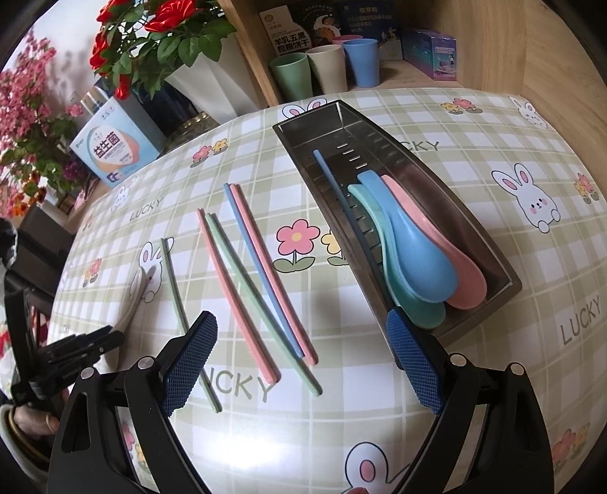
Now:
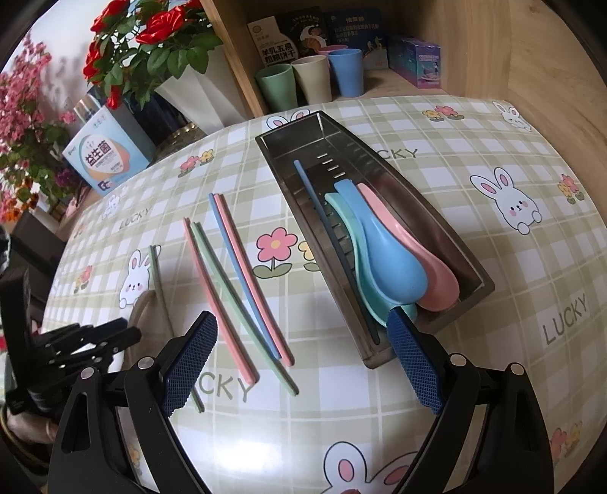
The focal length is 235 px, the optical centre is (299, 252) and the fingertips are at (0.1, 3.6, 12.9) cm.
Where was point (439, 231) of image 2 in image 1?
[466, 227]
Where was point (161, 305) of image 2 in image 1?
[174, 300]
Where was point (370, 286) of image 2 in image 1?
[399, 282]
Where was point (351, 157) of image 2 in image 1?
[373, 147]
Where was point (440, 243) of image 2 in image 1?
[466, 239]
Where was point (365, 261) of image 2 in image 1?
[392, 256]
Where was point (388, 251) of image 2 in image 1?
[416, 246]
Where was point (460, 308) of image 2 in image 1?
[490, 307]
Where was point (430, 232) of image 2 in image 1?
[456, 227]
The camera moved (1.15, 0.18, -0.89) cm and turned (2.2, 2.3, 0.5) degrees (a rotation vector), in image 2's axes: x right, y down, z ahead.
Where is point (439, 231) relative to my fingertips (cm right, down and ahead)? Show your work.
Same point in image 1: (466, 227)
Lens distortion: too large to triangulate
Depth by eye ≈ 14.8 cm
Right of the camera ≈ 10.1 cm
Down from the camera ≈ -1.5 cm
From the fingertips = (right, down, depth) − fingertips = (10.1, -1.5, 14.8) − (0.1, 3.6, 12.9) = (10.0, -5.1, 1.9) cm
Between the fingers? no
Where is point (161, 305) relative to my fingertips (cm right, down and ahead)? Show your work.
Same point in image 1: (174, 300)
Lens distortion: too large to triangulate
Depth by eye ≈ 22.7 cm
Right of the camera ≈ -15.6 cm
Down from the camera ≈ 6.0 cm
From the fingertips = (right, down, depth) − fingertips = (-15.6, 6.0, 22.7) − (0.1, 3.6, 12.9) = (-15.7, 2.4, 9.8) cm
Between the fingers? no
